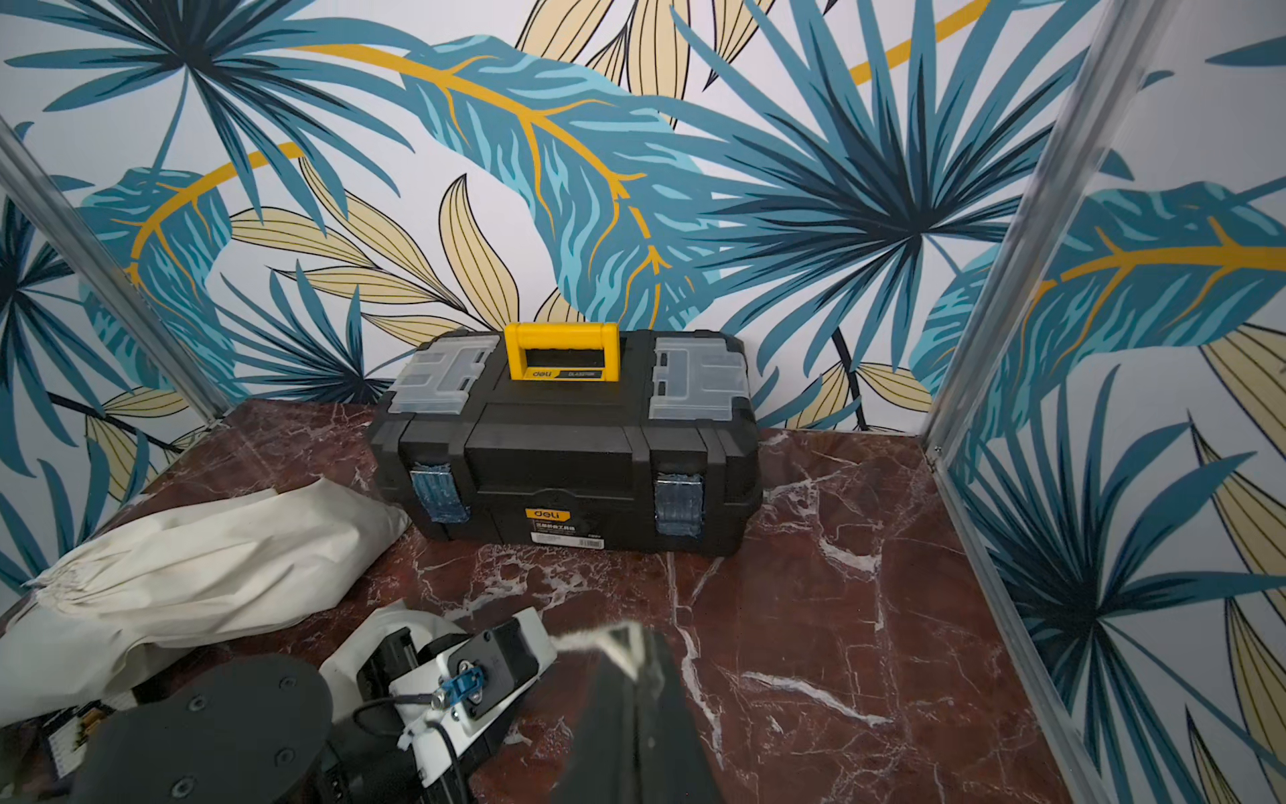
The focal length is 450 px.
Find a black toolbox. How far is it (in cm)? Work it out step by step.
Position in the image: (524, 450)
Opposite edges: (371, 424), (756, 445)
Size in pixels = sqrt((756 - 371)^2 + (445 - 424)^2) = 386 px
True size ≈ 39.1 cm
Depth = focal length * true size / size in pixels = 450 * 39.1 / 386 = 45.6 cm
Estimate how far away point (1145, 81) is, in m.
0.380
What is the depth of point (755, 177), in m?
0.501
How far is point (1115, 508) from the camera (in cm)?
39.5
